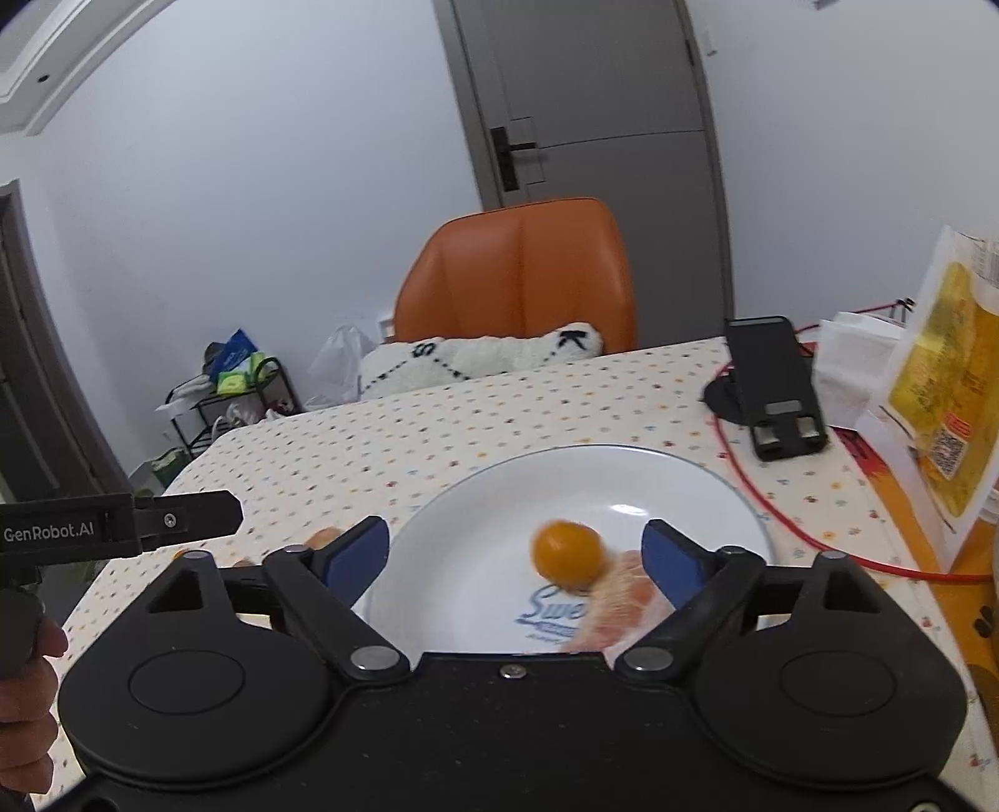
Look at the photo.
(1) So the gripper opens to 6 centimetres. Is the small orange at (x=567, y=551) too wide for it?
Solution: no
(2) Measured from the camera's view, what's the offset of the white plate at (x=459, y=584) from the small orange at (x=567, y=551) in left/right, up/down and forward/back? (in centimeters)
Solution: 5.9 centimetres left, 3.1 centimetres down and 3.1 centimetres forward
